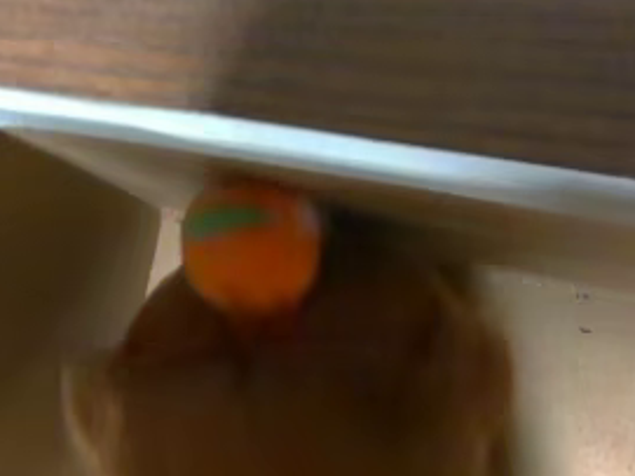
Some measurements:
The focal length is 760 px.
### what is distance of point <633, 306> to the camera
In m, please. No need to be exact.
0.18 metres

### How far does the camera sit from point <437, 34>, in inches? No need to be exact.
8 inches

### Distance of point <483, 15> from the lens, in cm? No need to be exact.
19 centimetres

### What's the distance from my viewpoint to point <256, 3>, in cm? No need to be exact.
20 centimetres

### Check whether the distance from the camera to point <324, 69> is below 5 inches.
no

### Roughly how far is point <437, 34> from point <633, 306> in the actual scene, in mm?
76 millimetres

